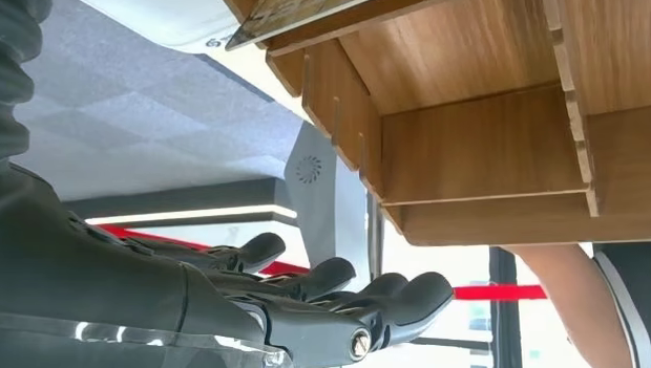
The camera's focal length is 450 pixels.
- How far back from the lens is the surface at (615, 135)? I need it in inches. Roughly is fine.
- Approx. 8 in.
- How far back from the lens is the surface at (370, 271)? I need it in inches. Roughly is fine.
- Approx. 60 in.
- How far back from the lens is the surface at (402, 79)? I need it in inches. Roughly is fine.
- Approx. 9 in.
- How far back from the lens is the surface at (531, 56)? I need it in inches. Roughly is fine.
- Approx. 8 in.
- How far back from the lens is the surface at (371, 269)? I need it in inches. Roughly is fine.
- Approx. 60 in.
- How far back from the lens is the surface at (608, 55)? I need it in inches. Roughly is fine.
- Approx. 7 in.
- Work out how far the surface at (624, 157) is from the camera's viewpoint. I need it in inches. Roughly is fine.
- Approx. 8 in.
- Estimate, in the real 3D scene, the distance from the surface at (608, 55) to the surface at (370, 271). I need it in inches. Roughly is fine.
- Approx. 54 in.
